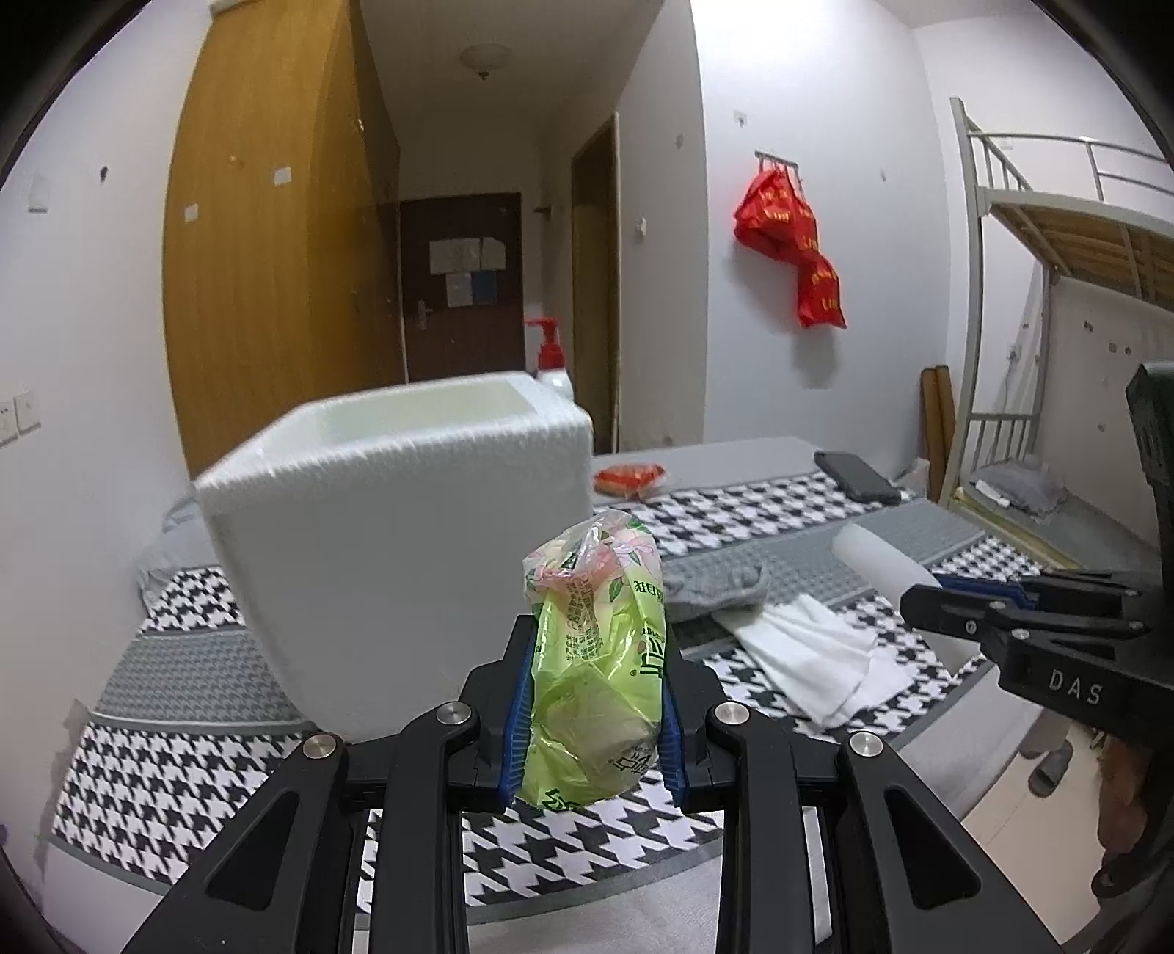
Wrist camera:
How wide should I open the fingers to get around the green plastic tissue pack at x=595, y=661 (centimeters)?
~3 centimeters
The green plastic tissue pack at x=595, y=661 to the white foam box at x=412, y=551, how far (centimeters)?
~11 centimeters
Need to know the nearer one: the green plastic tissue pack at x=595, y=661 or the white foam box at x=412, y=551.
the green plastic tissue pack
